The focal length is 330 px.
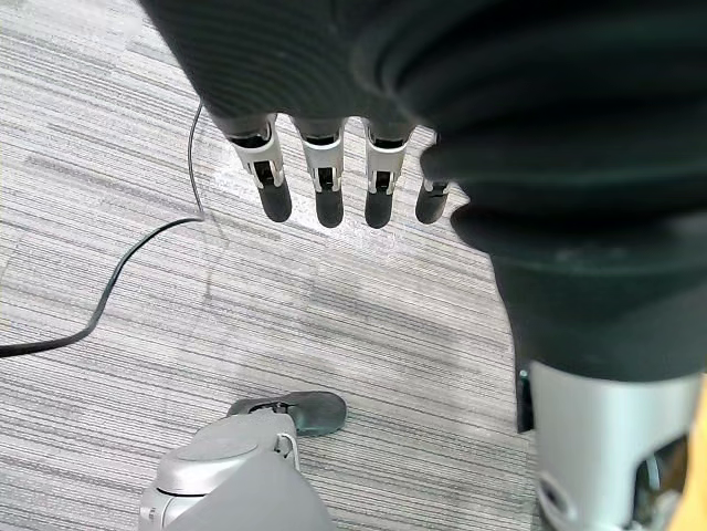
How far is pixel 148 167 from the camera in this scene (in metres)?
0.587

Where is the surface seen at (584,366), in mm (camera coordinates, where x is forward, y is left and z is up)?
(55, -36, -15)

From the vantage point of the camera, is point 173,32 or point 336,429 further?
point 336,429

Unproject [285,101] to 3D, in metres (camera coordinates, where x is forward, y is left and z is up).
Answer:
(0.082, 0.019, 0.043)

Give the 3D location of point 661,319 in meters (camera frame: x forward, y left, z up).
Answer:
(0.046, -0.041, -0.006)

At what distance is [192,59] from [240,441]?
246 millimetres

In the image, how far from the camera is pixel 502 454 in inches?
24.00

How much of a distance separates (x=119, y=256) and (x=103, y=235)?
1.77 inches

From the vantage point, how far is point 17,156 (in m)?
0.545

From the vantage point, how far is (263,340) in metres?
0.567

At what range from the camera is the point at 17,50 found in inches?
22.81

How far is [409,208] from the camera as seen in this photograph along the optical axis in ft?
2.211

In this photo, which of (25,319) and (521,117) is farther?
(25,319)

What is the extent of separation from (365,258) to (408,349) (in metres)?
0.187

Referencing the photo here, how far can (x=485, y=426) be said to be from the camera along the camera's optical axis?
61.4cm

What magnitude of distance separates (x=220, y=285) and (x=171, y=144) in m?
0.277

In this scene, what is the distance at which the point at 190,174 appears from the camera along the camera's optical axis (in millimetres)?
599

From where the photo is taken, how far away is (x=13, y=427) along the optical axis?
0.472m

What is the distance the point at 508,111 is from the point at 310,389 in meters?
0.572

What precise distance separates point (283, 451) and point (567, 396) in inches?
10.28

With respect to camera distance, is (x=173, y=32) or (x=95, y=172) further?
(x=95, y=172)

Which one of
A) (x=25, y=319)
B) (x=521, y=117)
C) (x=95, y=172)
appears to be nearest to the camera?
(x=521, y=117)

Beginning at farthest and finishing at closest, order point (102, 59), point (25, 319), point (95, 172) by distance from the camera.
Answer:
1. point (102, 59)
2. point (95, 172)
3. point (25, 319)
